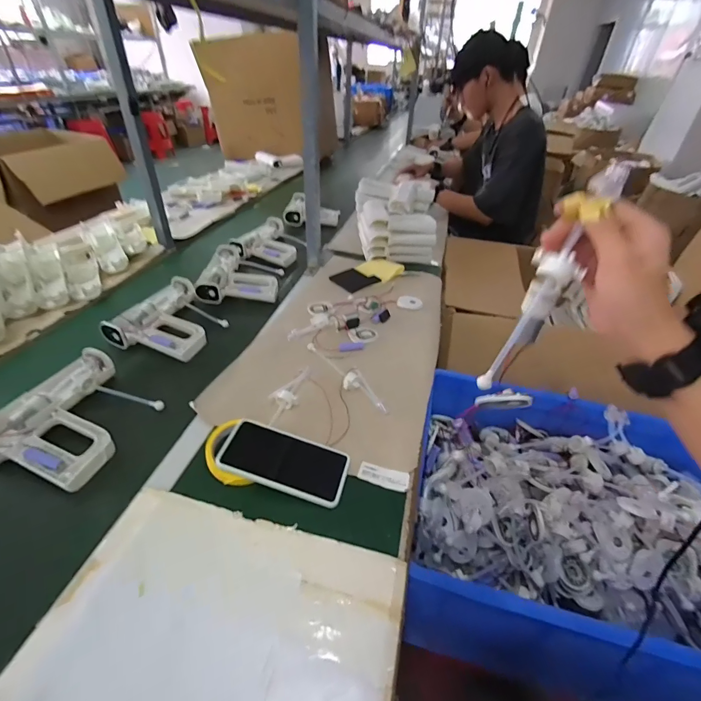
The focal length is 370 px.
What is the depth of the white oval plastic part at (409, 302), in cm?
86.7
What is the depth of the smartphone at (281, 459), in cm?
50.4
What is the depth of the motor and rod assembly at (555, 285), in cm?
33.2
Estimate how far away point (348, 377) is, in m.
0.641
